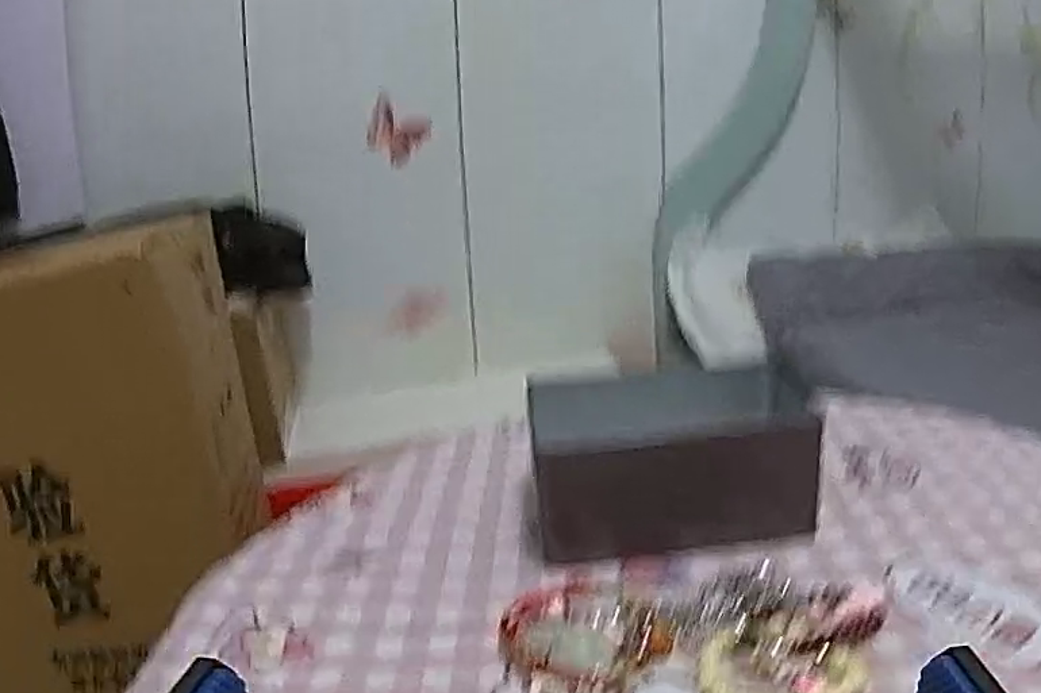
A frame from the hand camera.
Which thirds line could the jewelry reach without crossing the centre of the frame: right or left?
Right
Where should a robot be, right or left of the jewelry, to push it away from the side edge of the picture it's nearest?
Right
